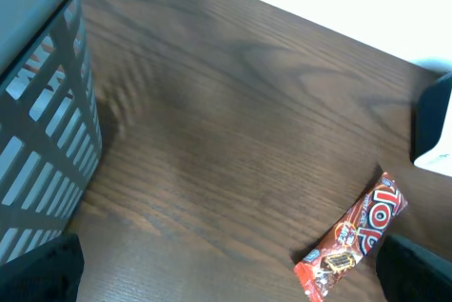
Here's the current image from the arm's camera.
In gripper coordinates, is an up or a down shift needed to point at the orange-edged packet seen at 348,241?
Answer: down
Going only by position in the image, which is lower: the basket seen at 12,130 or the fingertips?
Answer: the fingertips
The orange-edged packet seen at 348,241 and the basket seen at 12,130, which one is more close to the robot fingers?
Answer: the basket
